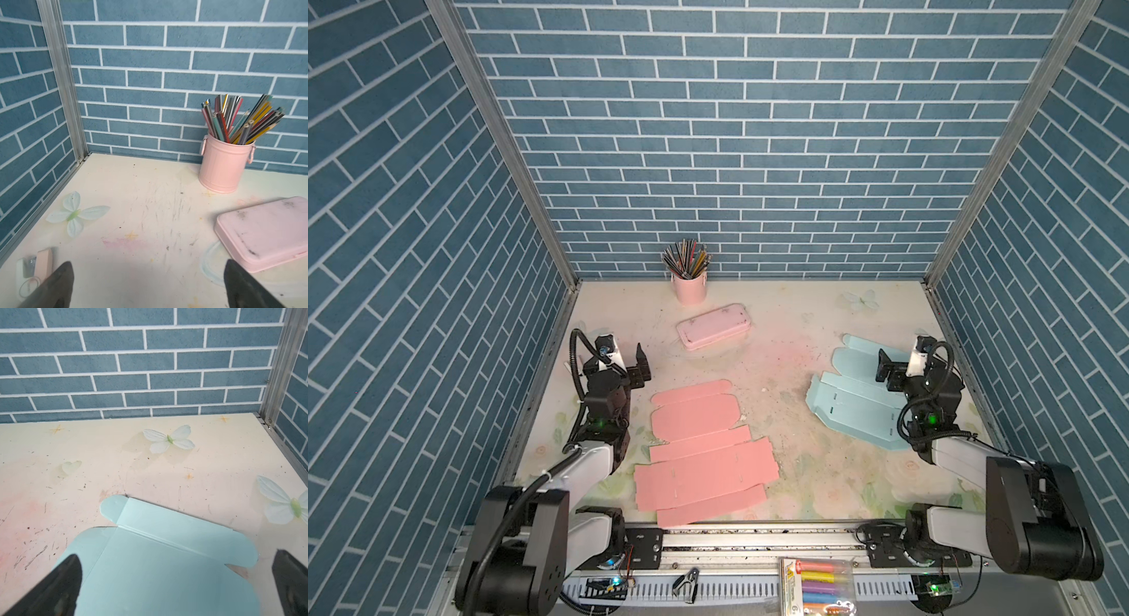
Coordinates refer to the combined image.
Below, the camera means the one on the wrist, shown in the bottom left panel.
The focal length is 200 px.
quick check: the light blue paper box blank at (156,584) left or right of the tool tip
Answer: The answer is left.
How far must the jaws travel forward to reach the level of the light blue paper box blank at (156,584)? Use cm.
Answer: The light blue paper box blank at (156,584) is 6.5 cm ahead.
